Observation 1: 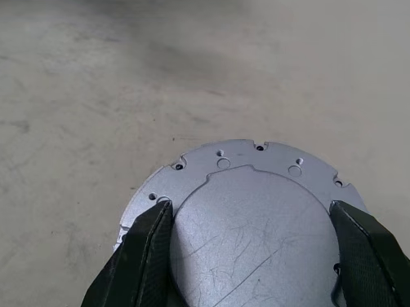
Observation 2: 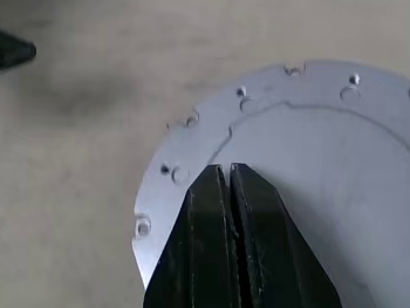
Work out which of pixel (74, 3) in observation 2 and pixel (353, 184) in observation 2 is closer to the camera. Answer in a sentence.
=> In the depth comparison of pixel (74, 3) in observation 2 and pixel (353, 184) in observation 2, the closer one is pixel (353, 184) in observation 2.
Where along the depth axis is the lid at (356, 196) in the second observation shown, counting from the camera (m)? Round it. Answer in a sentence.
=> Along the camera's viewing axis, the lid at (356, 196) in the second observation shown is 0.10 m out.
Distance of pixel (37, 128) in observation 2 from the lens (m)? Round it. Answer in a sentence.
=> The estimated depth of pixel (37, 128) in observation 2 from the camera is 0.18 m.
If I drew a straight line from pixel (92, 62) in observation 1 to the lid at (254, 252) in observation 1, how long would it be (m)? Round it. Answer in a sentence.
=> Pixel (92, 62) in observation 1 and the lid at (254, 252) in observation 1 are 0.14 m apart.
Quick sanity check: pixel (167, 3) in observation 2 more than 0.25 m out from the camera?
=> no
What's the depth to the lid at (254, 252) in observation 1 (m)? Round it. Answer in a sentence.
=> The estimated depth of the lid at (254, 252) in observation 1 from the camera is 0.09 m.
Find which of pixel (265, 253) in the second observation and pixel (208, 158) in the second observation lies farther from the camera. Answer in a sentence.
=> Between pixel (265, 253) in the second observation and pixel (208, 158) in the second observation, the greater distance from the camera belongs to pixel (208, 158) in the second observation.
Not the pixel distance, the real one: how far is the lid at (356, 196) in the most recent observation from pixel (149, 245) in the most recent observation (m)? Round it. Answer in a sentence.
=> Between the lid at (356, 196) in the most recent observation and pixel (149, 245) in the most recent observation, the distance is 0.05 m.
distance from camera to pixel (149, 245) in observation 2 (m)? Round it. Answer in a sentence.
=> Relative to the camera, pixel (149, 245) in observation 2 sits at a depth of 0.11 m.
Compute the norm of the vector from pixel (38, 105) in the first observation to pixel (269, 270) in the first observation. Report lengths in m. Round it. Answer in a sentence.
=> Taking depth into account, pixel (38, 105) in the first observation and pixel (269, 270) in the first observation are 0.13 m apart.
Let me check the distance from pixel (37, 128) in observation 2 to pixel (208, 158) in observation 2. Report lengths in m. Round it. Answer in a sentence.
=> Pixel (37, 128) in observation 2 and pixel (208, 158) in observation 2 sit about 0.10 m from each other.
